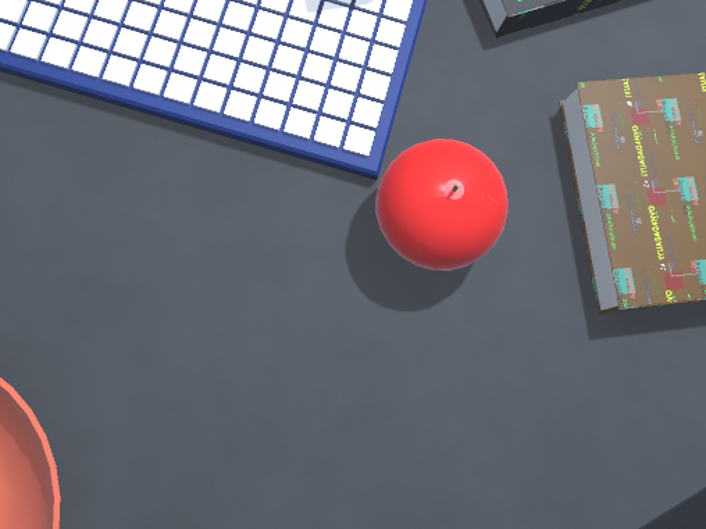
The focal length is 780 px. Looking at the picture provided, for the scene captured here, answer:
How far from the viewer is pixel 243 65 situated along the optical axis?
479 mm

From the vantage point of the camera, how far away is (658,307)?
1.610ft

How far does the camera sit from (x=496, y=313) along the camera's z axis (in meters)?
0.485

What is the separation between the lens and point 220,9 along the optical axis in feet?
1.587

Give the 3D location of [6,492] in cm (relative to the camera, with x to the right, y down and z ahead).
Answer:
(-18.8, 12.3, 44.0)

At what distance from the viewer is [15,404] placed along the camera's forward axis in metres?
0.418

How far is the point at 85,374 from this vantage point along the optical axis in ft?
1.506

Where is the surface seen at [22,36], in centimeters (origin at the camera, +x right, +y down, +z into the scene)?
(-20.0, -13.8, 47.0)

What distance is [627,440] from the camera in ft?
1.573

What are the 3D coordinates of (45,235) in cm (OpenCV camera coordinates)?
(-18.3, -1.8, 46.9)

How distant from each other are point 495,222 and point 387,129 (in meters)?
0.098

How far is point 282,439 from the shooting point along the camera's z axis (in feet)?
1.518

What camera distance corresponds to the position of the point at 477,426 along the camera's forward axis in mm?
473

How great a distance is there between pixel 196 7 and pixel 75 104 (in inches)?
3.80
